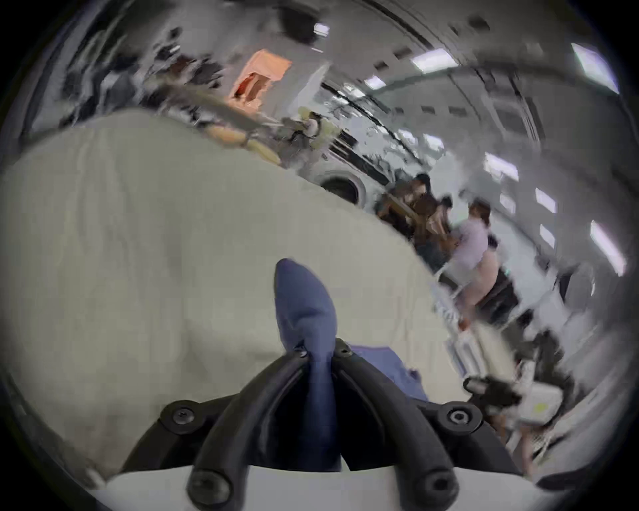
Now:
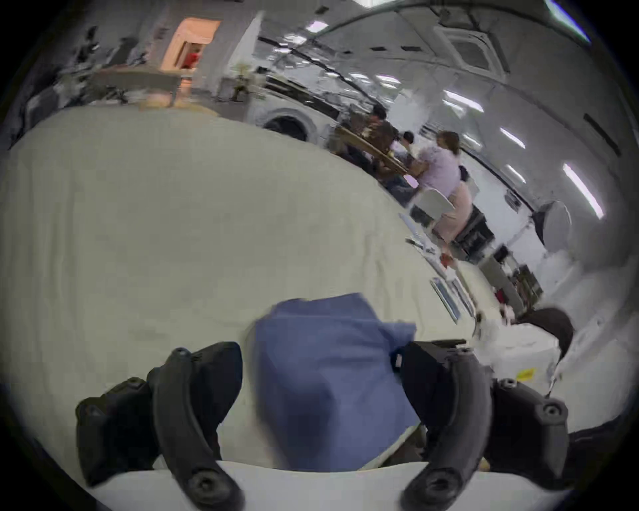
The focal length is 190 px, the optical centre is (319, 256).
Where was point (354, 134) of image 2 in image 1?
[398, 201]
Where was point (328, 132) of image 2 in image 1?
[376, 197]
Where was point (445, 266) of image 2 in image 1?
[462, 330]
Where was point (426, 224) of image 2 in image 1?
[453, 289]
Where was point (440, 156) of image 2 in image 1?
[472, 227]
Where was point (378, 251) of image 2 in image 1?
[406, 317]
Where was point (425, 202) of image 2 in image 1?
[453, 269]
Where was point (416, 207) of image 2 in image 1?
[443, 275]
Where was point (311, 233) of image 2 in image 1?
[362, 299]
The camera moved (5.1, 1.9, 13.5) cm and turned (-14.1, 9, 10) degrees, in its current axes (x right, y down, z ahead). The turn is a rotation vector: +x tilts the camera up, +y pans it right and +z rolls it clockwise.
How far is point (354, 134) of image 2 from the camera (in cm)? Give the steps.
In image 1: (398, 201)
Lens distortion: too large to triangulate
Depth ≈ 119.4 cm
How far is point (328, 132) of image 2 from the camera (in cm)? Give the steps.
In image 1: (376, 197)
Lens distortion: too large to triangulate
Depth ≈ 115.7 cm
